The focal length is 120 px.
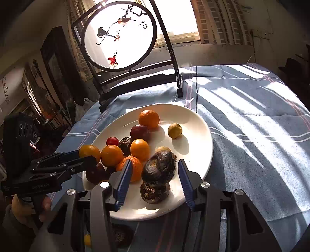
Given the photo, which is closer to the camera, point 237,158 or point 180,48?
point 237,158

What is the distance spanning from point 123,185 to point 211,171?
13.0 cm

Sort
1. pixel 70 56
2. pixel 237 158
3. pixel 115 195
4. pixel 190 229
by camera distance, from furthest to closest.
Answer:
pixel 70 56, pixel 237 158, pixel 190 229, pixel 115 195

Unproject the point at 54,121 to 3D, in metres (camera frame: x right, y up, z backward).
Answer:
(-2.565, 0.259, -2.193)

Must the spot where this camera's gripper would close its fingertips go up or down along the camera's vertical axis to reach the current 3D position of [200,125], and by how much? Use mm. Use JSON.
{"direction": "up", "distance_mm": 47}

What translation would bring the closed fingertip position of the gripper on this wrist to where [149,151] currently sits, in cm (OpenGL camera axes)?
(-1.3, 0.3, -7.9)

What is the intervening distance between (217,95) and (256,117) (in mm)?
141

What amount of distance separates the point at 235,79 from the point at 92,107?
66.6 centimetres

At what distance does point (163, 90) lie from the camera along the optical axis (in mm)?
438

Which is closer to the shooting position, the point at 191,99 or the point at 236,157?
the point at 236,157

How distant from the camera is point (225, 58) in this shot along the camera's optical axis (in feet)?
2.470

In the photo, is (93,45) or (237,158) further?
(93,45)

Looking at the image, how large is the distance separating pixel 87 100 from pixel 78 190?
1.211 m

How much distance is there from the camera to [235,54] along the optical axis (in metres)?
0.683

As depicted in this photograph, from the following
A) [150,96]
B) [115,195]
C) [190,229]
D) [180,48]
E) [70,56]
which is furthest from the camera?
[70,56]

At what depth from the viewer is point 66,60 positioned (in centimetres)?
102.1

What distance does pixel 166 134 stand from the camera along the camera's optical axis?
24.8 cm

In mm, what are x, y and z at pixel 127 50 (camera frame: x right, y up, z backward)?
(-102, 298, -354)

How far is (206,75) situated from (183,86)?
0.135m

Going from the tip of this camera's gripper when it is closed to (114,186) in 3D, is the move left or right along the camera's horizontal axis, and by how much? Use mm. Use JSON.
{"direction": "left", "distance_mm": 31}

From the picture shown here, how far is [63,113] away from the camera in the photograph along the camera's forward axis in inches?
64.02

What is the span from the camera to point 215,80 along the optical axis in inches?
14.94

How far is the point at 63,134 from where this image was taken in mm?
2180

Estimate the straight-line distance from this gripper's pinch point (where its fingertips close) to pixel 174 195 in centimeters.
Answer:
5.3

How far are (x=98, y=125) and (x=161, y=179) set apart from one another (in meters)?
0.309

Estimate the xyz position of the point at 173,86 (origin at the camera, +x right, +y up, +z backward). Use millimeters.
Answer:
(71, 177, -439)

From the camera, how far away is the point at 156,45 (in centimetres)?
88.0
